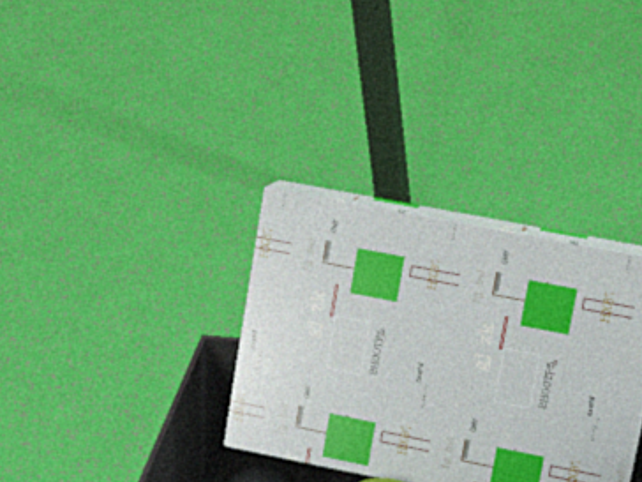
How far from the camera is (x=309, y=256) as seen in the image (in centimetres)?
128.7

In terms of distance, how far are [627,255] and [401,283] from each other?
6.40 inches

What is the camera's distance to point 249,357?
1304 millimetres

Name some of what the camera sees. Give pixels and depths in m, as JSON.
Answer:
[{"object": "box", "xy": [445, 346], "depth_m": 1.278}]

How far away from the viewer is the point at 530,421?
1274mm

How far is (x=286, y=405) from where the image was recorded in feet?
4.277

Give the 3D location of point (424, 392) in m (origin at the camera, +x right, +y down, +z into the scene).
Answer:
(0.076, 0.112, 1.285)

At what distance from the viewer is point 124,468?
2375 mm

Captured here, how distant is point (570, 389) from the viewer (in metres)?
1.266

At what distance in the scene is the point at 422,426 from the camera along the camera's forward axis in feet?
4.226

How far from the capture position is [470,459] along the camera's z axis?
1.285 metres

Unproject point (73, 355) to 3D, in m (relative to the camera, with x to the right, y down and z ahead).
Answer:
(-0.368, 0.170, 2.580)
